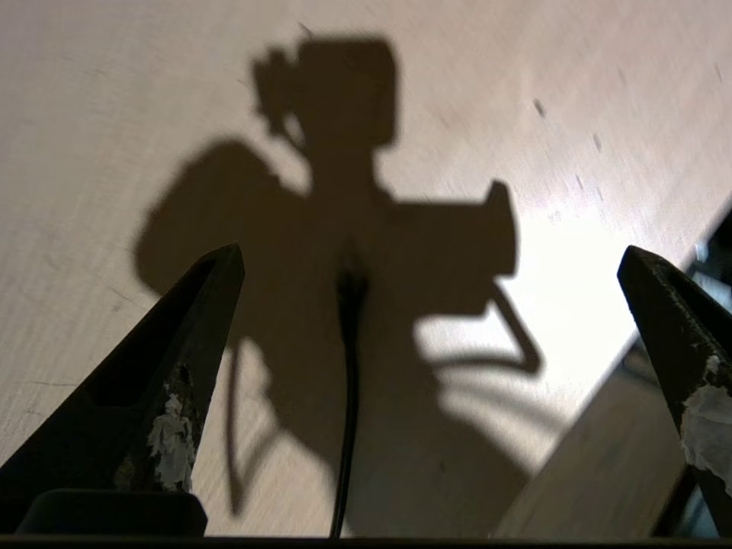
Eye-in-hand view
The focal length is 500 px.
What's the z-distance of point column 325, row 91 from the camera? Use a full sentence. From the viewpoint of this photo, point column 325, row 91 is 266 mm away.
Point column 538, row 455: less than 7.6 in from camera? No.
